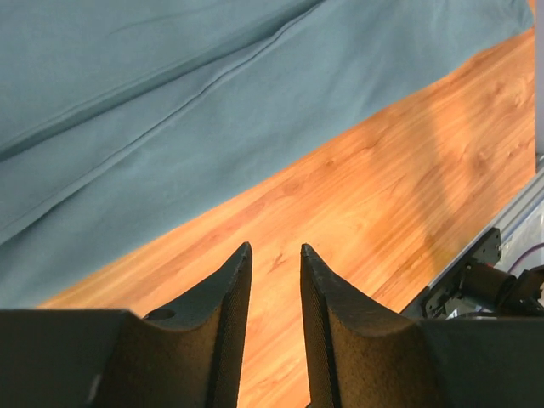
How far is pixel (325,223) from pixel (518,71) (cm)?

Around 39.1 centimetres.

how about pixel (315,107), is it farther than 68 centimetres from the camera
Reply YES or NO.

NO

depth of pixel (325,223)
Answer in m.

Roughly 0.350 metres from the viewpoint.

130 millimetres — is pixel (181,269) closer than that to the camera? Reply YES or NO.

NO

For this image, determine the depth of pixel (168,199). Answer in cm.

That's 25.2 centimetres.

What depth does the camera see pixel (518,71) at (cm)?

Depth: 47.9 centimetres.

